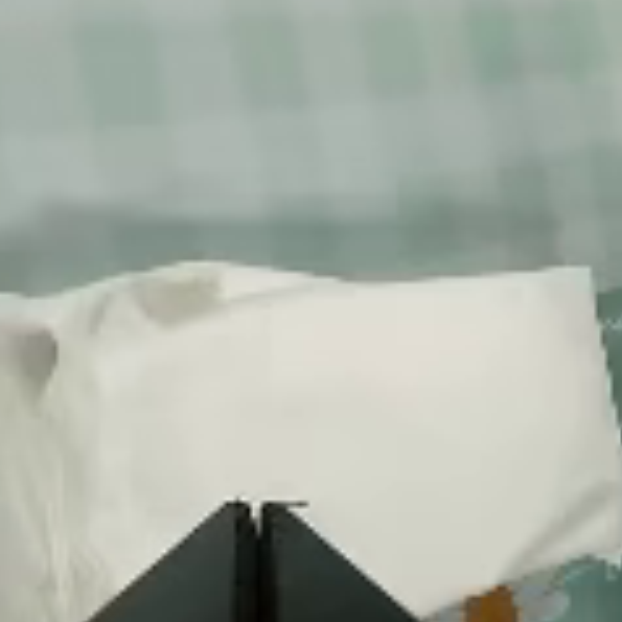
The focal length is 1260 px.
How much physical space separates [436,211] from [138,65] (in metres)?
0.171

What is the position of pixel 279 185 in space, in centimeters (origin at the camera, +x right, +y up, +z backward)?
(-1.3, 5.2, -52.5)

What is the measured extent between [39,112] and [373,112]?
17.4cm

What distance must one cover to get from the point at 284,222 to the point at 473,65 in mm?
157

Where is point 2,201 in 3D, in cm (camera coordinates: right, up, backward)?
(-10.7, 3.8, -43.5)

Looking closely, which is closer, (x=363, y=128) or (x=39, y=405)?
(x=39, y=405)

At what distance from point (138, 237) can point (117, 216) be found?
1.2cm

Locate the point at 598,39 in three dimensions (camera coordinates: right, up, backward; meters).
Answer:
(0.158, 0.149, -0.700)

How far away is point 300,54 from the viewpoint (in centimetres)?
54.4

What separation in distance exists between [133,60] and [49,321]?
0.367 feet

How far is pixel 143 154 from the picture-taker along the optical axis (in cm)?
48.0

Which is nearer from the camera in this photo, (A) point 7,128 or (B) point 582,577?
(A) point 7,128

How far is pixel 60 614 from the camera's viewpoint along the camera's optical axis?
426 mm

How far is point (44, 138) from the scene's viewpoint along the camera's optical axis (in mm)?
450

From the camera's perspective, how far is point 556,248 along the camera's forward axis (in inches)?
25.60

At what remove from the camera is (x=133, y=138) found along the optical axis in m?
0.477

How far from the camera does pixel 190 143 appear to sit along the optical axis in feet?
1.626

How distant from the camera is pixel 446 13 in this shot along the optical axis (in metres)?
0.613

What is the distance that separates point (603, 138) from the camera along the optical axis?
2.267 ft

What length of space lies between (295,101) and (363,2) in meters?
0.070
